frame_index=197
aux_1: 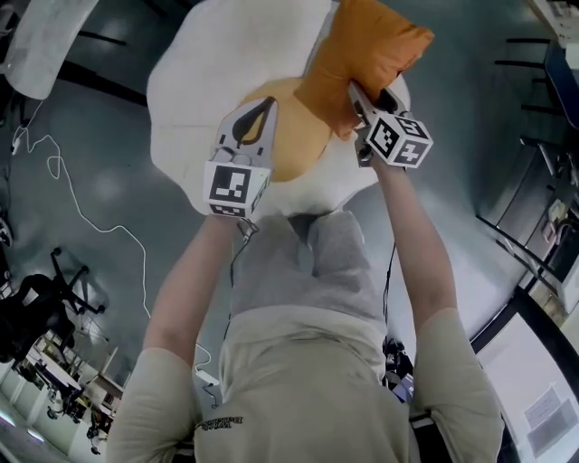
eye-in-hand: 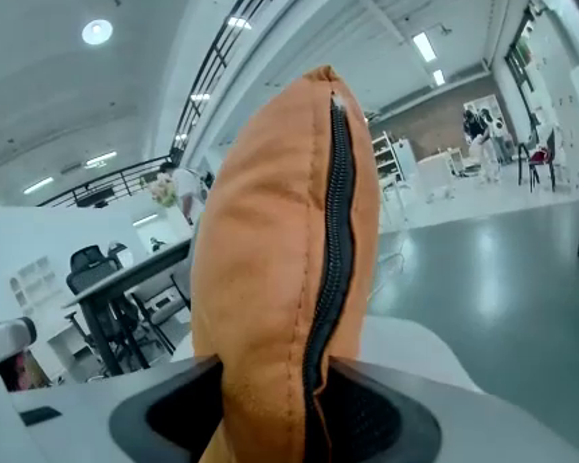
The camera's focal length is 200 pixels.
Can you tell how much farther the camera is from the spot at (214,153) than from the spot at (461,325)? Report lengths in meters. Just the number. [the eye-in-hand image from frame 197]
3.10

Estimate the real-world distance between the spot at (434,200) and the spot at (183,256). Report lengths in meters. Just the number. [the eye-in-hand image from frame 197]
4.43

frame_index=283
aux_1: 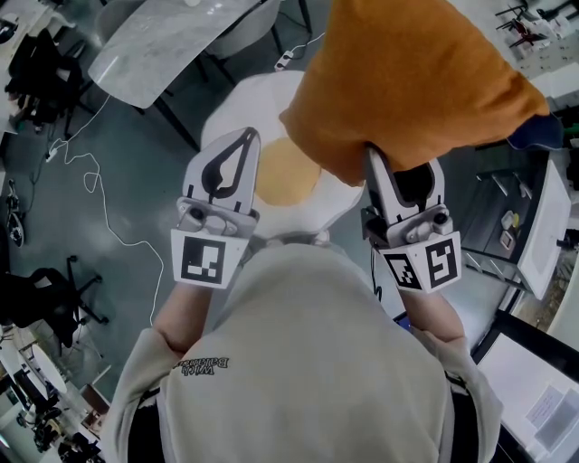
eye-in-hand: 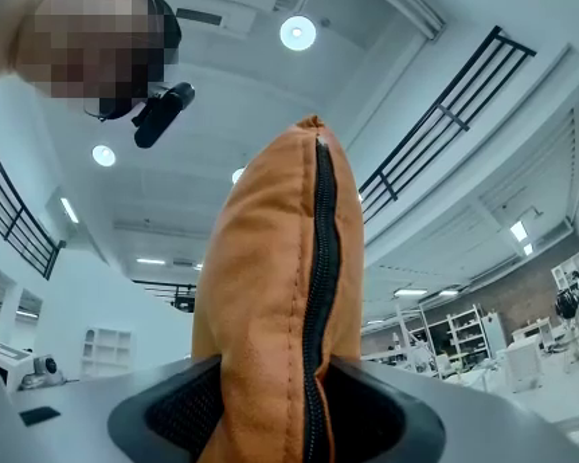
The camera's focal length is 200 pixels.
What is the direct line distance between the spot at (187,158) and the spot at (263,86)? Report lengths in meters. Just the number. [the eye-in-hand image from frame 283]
2.56

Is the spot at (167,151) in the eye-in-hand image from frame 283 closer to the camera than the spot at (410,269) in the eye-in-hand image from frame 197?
No.

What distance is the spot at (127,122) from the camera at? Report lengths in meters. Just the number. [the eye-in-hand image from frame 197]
5.23

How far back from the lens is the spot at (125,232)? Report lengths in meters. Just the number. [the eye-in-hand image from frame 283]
6.18

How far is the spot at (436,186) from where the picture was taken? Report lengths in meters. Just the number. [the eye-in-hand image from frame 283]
1.97

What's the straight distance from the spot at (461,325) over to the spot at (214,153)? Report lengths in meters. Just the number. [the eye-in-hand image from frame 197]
4.25

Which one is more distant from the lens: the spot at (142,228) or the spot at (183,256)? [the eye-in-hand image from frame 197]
spot at (142,228)

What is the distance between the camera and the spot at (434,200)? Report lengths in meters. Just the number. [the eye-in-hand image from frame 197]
3.60

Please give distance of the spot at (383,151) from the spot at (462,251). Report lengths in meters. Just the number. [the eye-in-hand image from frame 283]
2.49

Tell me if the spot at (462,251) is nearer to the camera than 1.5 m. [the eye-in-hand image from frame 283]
No.

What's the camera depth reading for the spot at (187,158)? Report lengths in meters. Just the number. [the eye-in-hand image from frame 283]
4.78

